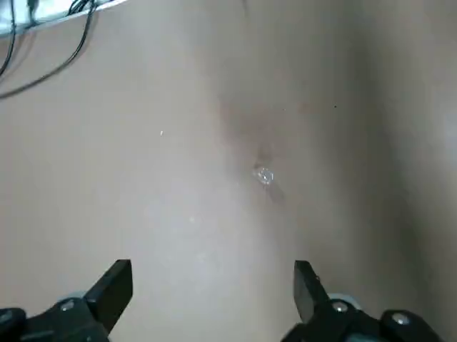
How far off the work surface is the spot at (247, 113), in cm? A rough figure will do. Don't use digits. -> zero centimetres
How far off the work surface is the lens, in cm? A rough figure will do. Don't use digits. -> fifty-three centimetres
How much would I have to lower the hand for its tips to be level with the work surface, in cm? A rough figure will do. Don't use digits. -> thirty-eight centimetres
